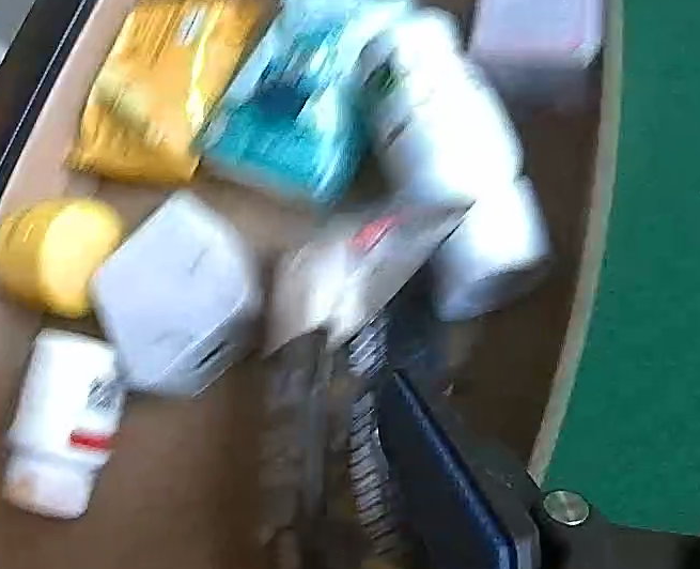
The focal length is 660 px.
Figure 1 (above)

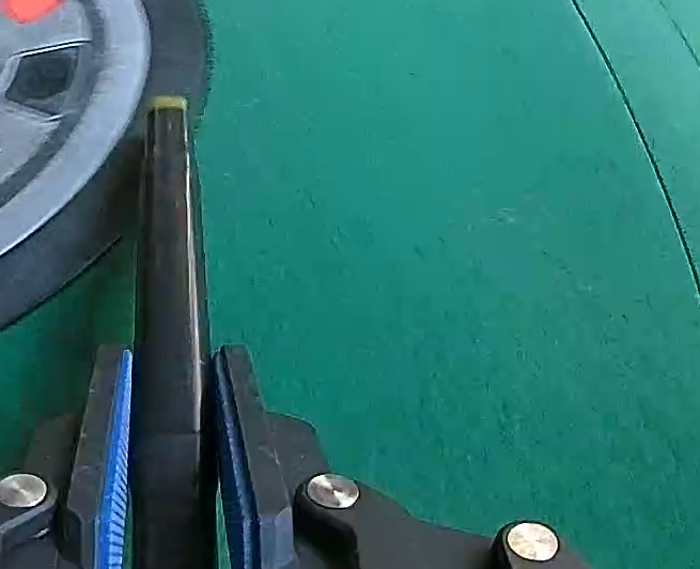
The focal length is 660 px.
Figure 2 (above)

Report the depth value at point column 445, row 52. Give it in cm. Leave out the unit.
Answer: 21.5
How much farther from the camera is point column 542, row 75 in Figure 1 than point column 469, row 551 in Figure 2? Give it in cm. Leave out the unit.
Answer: 7.3
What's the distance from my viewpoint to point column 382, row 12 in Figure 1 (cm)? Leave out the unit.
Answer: 19.0
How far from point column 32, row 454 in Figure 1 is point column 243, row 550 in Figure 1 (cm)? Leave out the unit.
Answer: 7.1
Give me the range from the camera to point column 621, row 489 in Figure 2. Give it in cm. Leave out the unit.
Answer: 15.1
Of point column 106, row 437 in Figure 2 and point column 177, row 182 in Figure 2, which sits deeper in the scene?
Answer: point column 177, row 182 in Figure 2
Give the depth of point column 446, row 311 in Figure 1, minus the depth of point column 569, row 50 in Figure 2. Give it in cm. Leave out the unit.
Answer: -6.2
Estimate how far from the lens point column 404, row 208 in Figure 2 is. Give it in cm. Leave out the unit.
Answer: 18.3
